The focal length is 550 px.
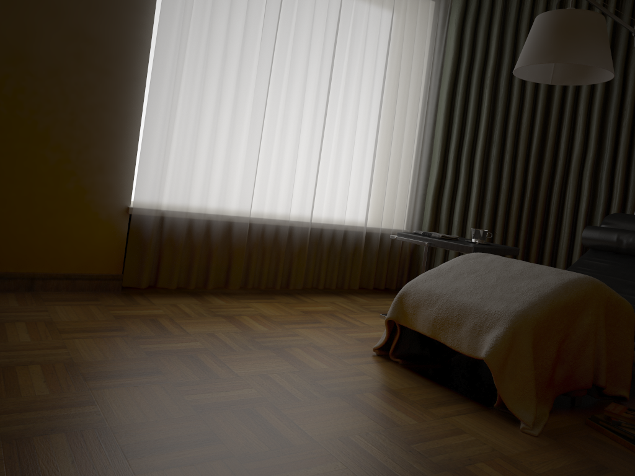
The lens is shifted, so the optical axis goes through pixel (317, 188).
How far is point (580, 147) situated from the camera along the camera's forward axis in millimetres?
3910

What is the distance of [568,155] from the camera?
4.01 m

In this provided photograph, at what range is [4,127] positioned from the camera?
2.70 meters

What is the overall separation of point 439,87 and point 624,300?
2.26 m

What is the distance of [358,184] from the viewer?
12.4ft

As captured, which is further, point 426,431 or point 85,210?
point 85,210

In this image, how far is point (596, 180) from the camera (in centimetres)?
391

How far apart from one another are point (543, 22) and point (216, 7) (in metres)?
1.77

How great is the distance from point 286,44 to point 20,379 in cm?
237

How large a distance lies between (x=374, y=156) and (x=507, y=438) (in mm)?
2331

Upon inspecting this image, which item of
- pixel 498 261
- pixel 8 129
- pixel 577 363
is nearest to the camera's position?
pixel 577 363

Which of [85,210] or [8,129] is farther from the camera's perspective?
[85,210]

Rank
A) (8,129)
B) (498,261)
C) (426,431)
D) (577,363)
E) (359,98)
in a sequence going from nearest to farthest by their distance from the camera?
(426,431) < (577,363) < (498,261) < (8,129) < (359,98)

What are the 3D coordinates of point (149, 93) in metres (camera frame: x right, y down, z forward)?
(-0.92, -0.52, 2.99)

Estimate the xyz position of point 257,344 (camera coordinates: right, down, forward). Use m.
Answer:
(-0.27, 0.69, 2.42)

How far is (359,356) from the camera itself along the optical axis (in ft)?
7.99

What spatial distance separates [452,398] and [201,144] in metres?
1.94

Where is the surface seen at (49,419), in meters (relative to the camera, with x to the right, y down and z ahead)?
(-0.73, 0.64, 1.50)

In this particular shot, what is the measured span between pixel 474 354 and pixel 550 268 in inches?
22.6

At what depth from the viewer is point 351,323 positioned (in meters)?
3.02

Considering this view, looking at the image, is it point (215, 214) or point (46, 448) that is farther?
point (215, 214)

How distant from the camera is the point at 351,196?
12.5ft

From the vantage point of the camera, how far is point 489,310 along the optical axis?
2.04m
